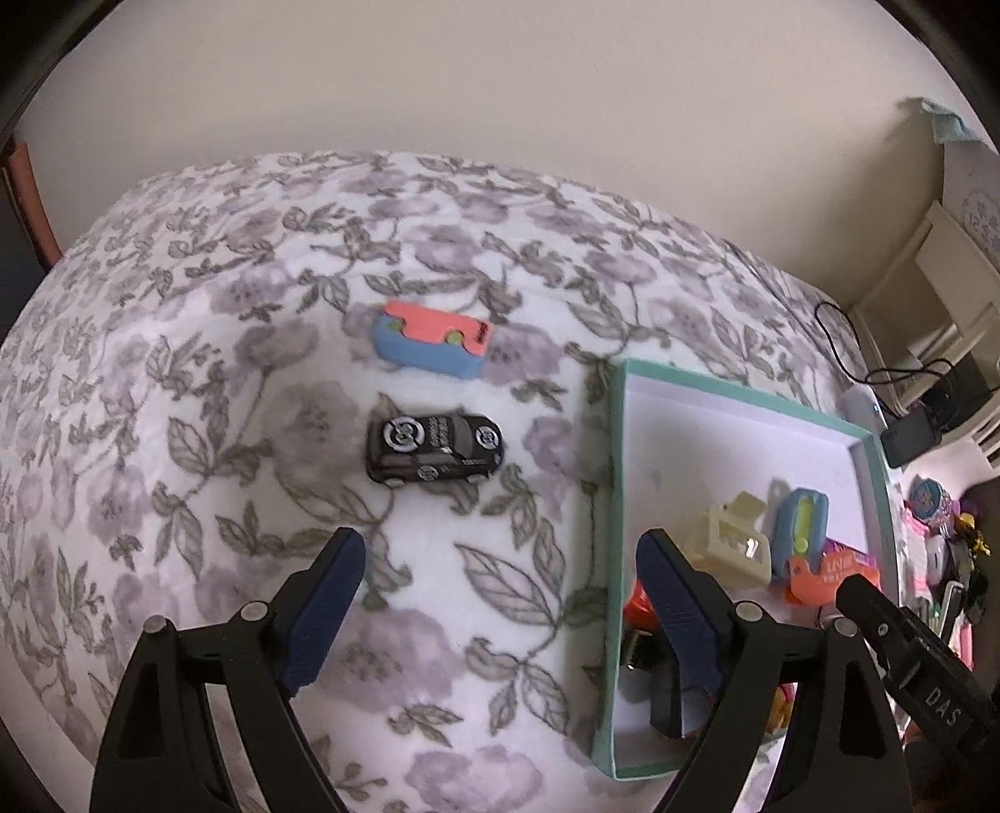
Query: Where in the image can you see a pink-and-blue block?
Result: (435, 338)
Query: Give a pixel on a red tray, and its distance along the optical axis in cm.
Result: I can't see the red tray here.
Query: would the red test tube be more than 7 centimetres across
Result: This photo doesn't show any red test tube.
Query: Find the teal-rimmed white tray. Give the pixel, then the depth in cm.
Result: (623, 475), 18 centimetres
